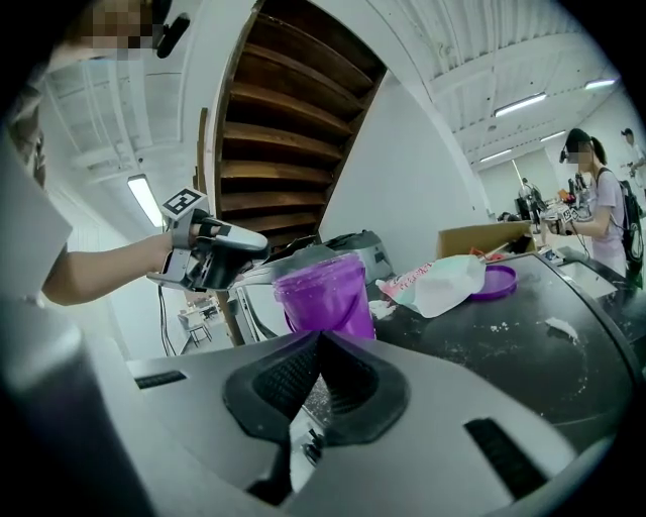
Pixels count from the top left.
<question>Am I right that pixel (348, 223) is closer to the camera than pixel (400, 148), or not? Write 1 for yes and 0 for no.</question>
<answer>0</answer>
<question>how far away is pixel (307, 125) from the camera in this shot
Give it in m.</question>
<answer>1.06m.</answer>
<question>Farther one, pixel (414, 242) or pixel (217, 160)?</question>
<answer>Pixel (414, 242).</answer>
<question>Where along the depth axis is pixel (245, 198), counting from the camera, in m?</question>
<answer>1.21m.</answer>
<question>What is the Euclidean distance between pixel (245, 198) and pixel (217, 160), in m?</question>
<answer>0.45m.</answer>
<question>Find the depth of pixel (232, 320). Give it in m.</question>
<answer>1.33m.</answer>
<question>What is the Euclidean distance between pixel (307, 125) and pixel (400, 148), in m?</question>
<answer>0.85m.</answer>
